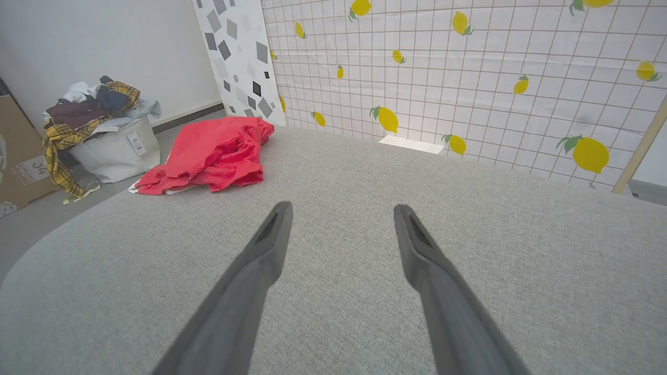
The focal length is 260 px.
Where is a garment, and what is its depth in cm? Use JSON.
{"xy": [216, 150], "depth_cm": 35.3}
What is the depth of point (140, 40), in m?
1.401
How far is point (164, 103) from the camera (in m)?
1.619
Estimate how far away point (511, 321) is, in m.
0.165
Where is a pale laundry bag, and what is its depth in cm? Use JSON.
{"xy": [116, 155], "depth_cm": 112.1}
